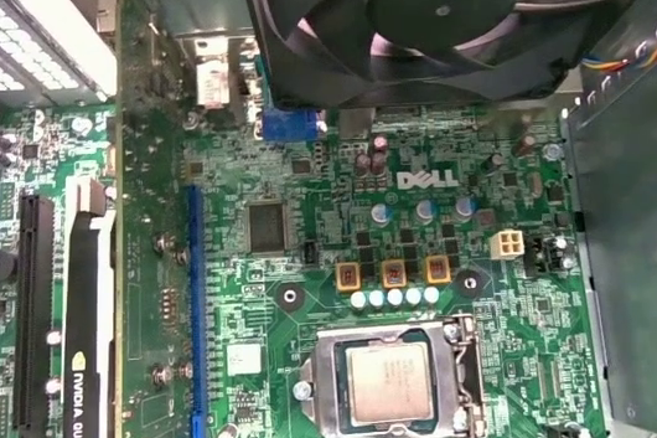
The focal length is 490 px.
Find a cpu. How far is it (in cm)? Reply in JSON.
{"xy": [391, 385], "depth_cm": 19.2}
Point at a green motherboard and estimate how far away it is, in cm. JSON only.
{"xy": [277, 329], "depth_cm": 19.9}
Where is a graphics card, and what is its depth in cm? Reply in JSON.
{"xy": [83, 366], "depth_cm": 12.5}
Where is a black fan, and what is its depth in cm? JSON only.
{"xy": [435, 17], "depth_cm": 12.1}
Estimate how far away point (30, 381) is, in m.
0.18
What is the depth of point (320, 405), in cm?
19.2
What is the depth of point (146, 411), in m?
0.14
